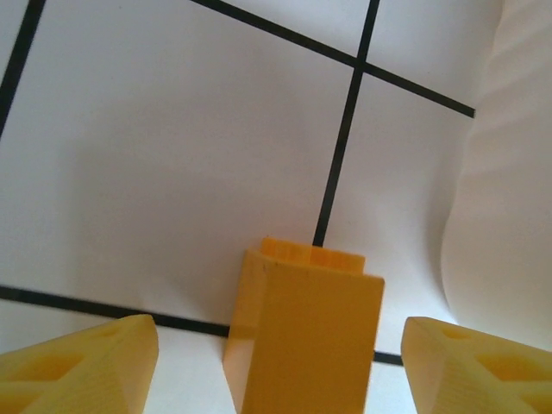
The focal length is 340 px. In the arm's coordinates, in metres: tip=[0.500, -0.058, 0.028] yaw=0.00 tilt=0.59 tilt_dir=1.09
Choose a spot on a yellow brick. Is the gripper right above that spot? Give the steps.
Yellow brick: pixel (302, 336)
Going straight down, the gripper lands at: (279, 333)
Gap right in the image ≈ 0.001 m
Gap up in the image ≈ 0.003 m
Image right, in the arm's axes = (cos(yaw), sin(yaw)) = (cos(0.00), sin(0.00)) = (1.000, 0.000)
Image up, in the arm's axes = (-sin(yaw), cos(yaw)) = (0.000, 1.000)
Move = gap right × image right + gap up × image up = 0.001 × (1.000, 0.000) + 0.003 × (0.000, 1.000) = (0.001, 0.003) m
New position = tip + move = (0.500, -0.058) + (0.001, 0.003) = (0.501, -0.055) m
Distance to move = √(0.001² + 0.003²) = 0.003 m
Lined up (within 0.02 m)? 0.003 < 0.02, so yes
